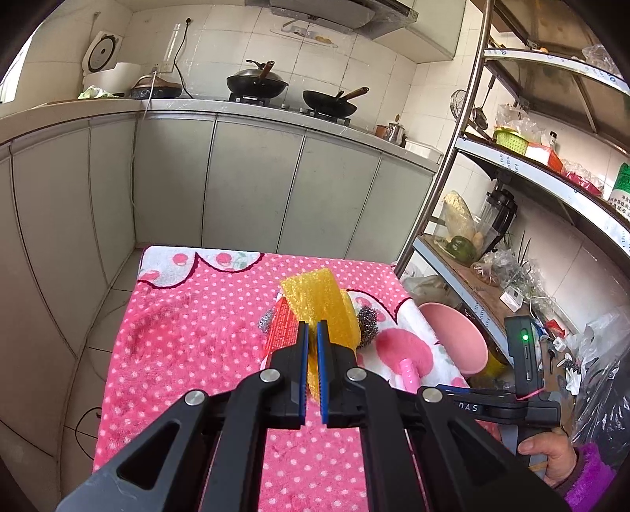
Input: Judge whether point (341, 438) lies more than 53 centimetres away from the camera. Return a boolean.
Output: false
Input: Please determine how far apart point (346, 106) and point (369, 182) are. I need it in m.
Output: 0.43 metres
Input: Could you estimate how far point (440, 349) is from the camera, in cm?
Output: 37 centimetres
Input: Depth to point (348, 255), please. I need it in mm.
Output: 1401 millimetres
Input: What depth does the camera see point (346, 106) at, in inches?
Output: 41 inches
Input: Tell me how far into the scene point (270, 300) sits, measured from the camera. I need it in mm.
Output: 382 millimetres
